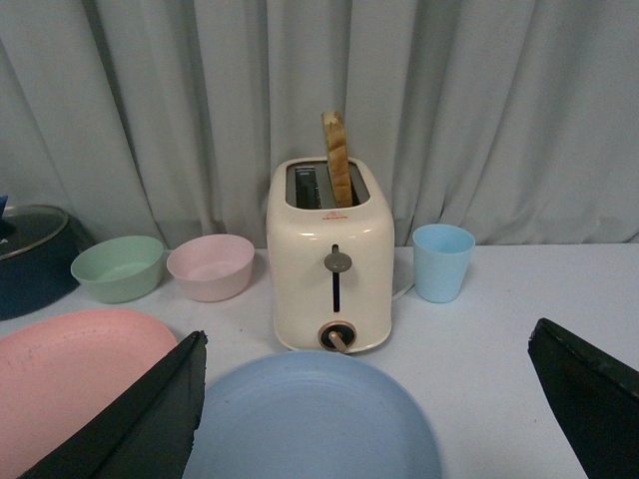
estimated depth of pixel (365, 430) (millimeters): 360
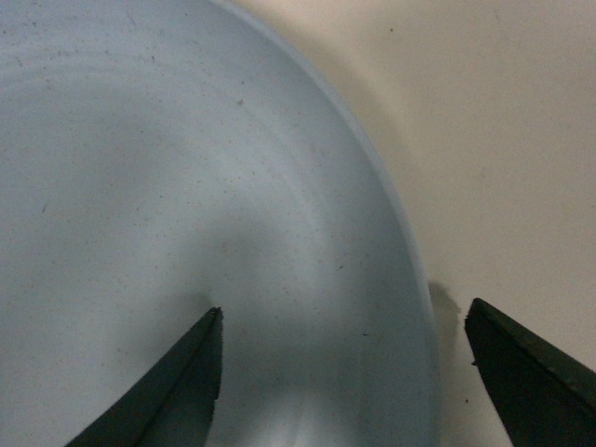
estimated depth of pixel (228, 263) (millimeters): 115
